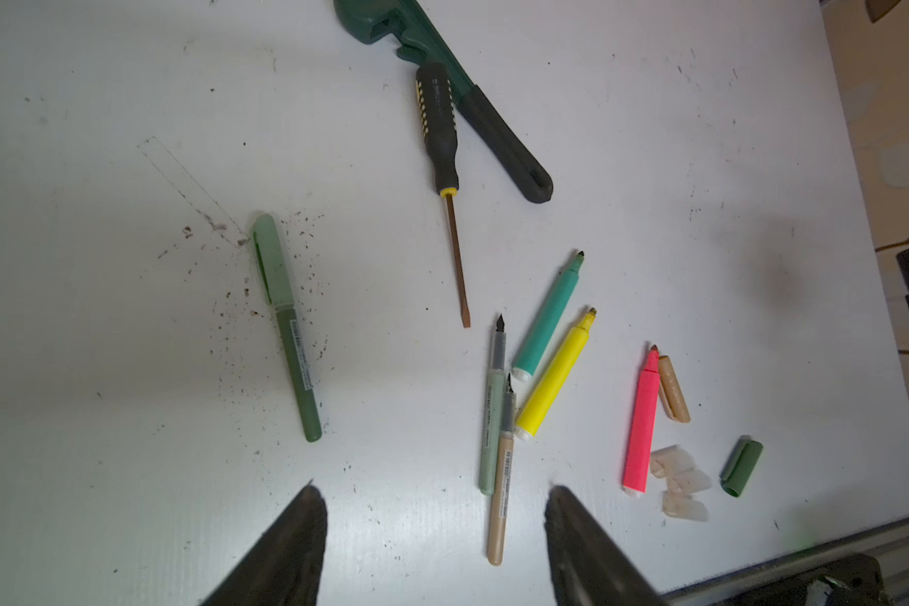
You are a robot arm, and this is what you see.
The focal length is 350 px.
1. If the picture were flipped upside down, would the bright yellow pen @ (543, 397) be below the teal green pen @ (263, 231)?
no
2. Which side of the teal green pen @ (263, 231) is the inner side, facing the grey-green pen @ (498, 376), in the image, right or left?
right
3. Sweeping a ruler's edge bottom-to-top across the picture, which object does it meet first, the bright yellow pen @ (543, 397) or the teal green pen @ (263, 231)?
the bright yellow pen
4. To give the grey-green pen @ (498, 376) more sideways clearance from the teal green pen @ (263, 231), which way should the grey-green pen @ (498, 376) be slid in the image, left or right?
right
